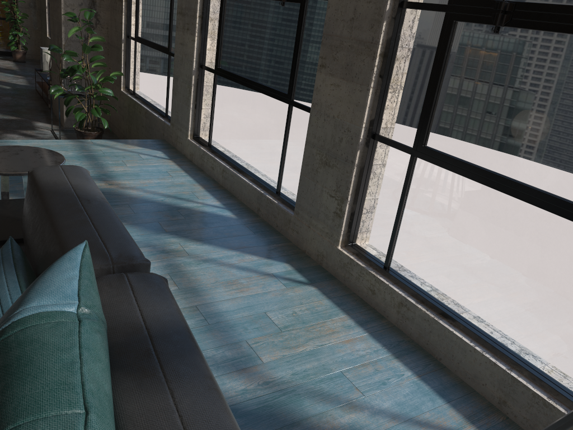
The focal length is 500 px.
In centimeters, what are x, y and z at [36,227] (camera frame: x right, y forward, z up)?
(-76, 150, -4)

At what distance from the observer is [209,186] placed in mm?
3885

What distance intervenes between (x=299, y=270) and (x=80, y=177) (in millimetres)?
1401

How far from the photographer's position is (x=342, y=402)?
1.87m

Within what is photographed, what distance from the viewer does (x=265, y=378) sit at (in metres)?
1.94

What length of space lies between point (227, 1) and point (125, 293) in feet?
10.5

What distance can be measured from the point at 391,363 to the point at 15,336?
5.48ft

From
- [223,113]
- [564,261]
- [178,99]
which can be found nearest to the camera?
[564,261]

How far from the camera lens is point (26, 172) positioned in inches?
89.7

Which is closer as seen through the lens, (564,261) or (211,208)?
(564,261)

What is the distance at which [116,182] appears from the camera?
3674 millimetres

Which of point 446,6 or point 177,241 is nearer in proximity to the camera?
point 446,6

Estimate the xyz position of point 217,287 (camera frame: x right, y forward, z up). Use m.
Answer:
(-0.35, 2.51, -0.37)

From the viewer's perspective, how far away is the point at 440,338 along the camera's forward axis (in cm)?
218

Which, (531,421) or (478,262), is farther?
(478,262)

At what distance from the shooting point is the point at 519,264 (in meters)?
1.91

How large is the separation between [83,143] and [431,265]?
3.41m

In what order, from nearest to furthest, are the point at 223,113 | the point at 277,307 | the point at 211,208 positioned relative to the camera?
the point at 277,307 < the point at 211,208 < the point at 223,113

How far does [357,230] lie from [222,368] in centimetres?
111

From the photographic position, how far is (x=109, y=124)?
680cm

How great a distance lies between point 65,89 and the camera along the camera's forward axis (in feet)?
17.7

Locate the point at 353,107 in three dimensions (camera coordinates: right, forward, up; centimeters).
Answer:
(34, 254, 55)

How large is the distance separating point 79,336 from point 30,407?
153 mm
